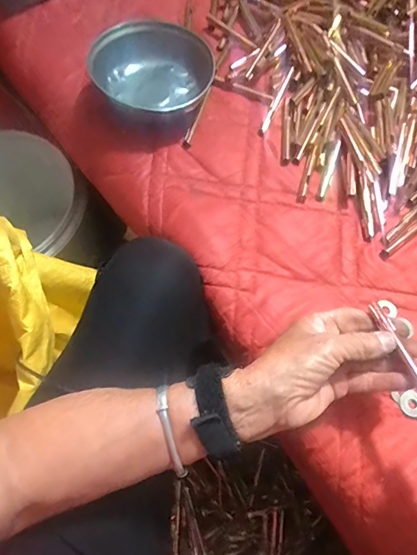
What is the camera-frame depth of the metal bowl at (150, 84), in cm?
47.6
